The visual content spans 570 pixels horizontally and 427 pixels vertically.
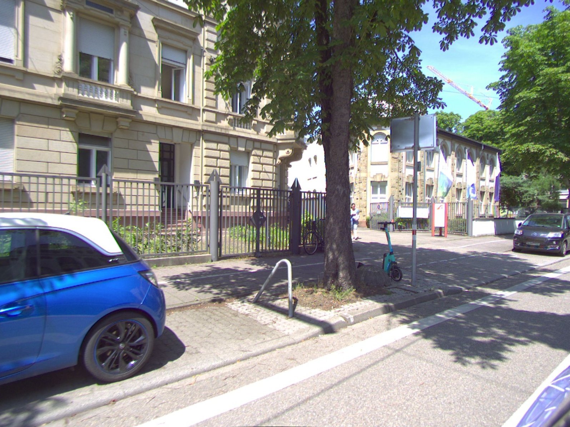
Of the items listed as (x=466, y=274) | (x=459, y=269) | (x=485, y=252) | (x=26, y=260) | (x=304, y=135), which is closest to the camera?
(x=26, y=260)

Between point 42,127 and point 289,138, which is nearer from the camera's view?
point 42,127

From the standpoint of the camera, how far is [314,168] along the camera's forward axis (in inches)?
1515

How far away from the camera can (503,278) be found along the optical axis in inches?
344

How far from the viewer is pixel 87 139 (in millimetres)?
12808

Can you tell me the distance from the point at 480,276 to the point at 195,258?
22.9ft

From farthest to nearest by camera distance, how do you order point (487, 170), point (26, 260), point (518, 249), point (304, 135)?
point (487, 170), point (518, 249), point (304, 135), point (26, 260)

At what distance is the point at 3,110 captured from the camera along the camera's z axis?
1089 cm

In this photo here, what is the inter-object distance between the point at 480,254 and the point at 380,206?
410 inches

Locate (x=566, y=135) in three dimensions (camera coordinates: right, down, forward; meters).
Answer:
(13.48, -3.63, 17.30)

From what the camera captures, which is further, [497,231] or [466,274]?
[497,231]

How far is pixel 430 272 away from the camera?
29.5 feet

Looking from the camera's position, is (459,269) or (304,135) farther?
(459,269)

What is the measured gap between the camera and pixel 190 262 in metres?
8.71

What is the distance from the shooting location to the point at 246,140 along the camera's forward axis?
16811 millimetres

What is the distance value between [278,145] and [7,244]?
51.9 feet

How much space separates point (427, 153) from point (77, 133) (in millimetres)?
24785

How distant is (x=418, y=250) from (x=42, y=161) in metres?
13.4

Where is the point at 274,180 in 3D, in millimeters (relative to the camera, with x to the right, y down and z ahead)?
(-552, -1605, 18012)

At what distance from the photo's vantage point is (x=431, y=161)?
29.5m

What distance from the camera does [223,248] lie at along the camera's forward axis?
11.4 m

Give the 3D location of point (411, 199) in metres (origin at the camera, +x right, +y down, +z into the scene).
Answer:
(9.73, -1.06, 27.53)

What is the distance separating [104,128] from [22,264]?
11.5 m
